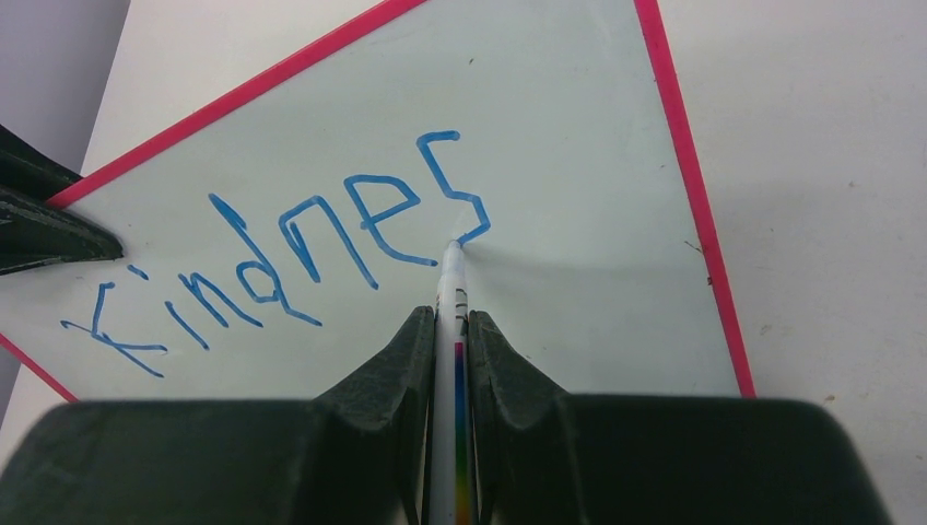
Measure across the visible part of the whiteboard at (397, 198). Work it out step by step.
True size ≈ 26.0 cm
Edges: (57, 201), (704, 196)
Size in pixels = √((704 - 57)² + (201 - 196)²) = 647 px
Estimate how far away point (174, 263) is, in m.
0.211
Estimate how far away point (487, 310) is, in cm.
19.9
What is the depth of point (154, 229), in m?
0.203
